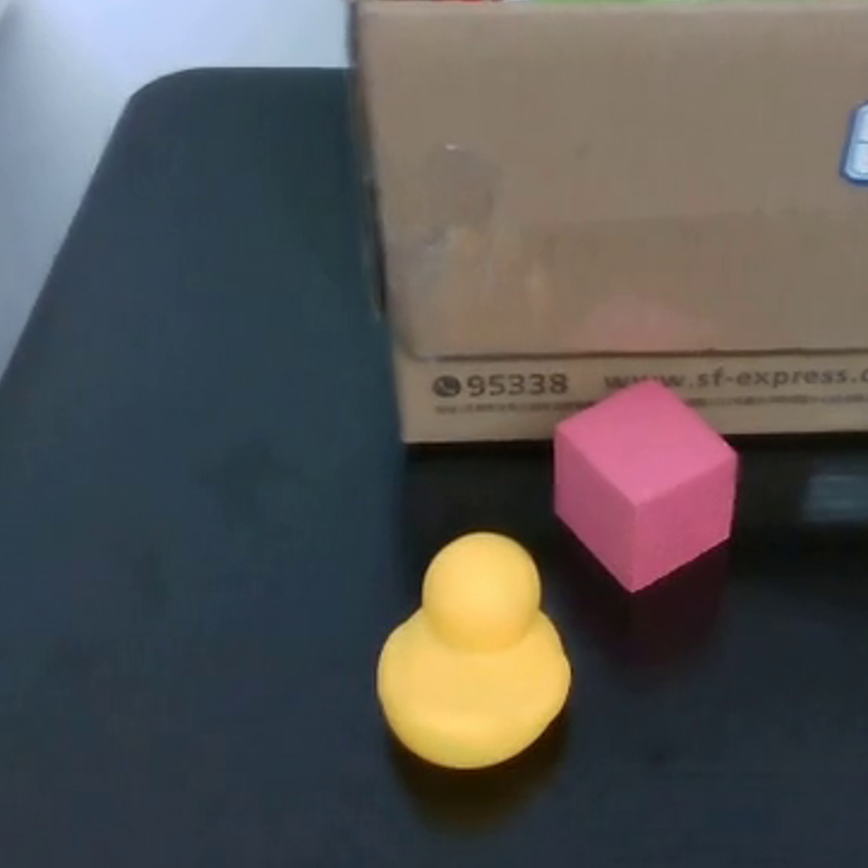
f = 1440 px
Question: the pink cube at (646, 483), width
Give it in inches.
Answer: 2.0 inches, roughly.

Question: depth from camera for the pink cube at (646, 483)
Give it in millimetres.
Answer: Approximately 374 millimetres.

